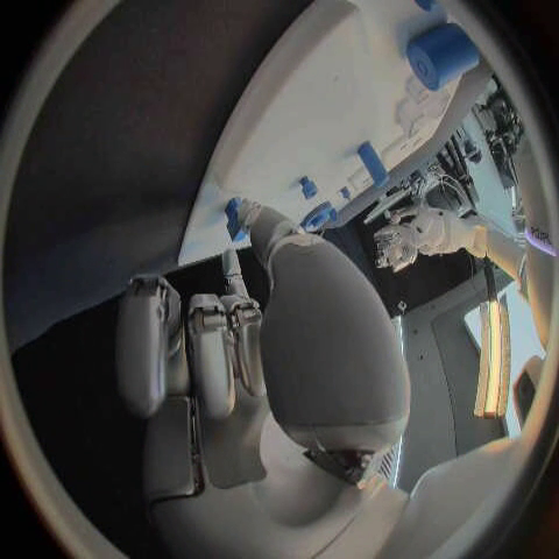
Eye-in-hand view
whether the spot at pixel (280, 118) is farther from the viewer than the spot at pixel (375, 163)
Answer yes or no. no
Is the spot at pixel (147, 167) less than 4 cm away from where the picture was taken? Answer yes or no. no
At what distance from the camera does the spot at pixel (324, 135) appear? 8.8 cm
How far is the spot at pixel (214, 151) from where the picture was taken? 8.0 cm
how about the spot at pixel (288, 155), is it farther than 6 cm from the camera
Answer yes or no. yes
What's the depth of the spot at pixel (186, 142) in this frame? 6.6 cm
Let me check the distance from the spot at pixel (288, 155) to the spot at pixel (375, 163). 9.2 cm
